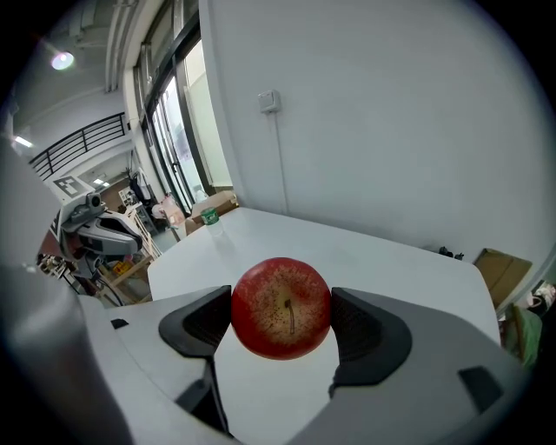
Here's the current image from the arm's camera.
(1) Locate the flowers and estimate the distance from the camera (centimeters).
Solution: Not in this picture.
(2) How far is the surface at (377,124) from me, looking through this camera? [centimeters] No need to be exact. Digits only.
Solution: 30
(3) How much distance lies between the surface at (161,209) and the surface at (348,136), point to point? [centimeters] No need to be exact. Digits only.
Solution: 317
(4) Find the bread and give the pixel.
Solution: Not in this picture.
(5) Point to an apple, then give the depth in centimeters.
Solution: (280,307), 7 centimetres
